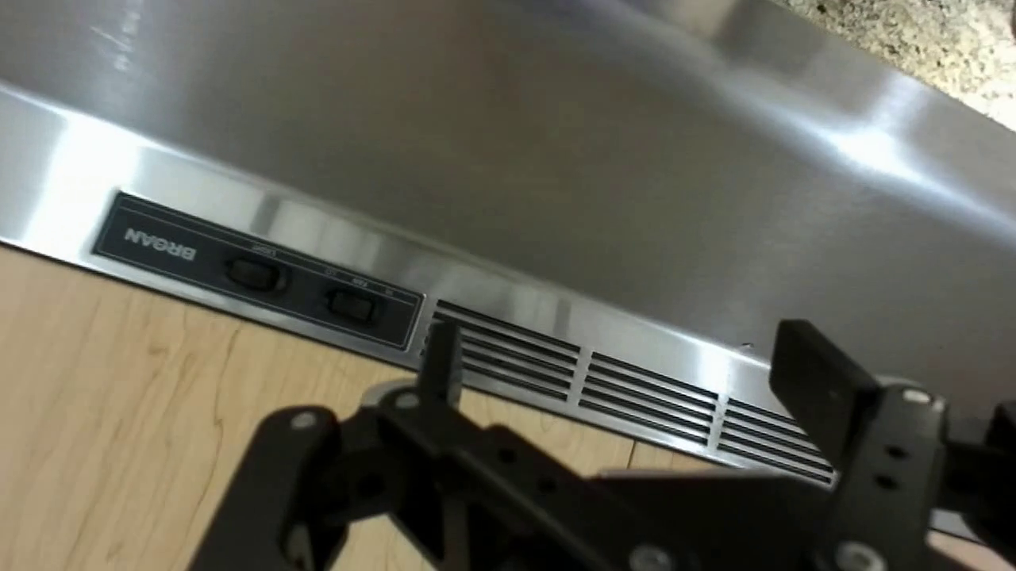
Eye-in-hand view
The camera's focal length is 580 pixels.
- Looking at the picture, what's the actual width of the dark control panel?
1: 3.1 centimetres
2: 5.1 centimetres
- 1: 3.1 centimetres
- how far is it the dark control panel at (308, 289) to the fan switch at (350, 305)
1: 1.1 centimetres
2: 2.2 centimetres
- 2: 2.2 centimetres
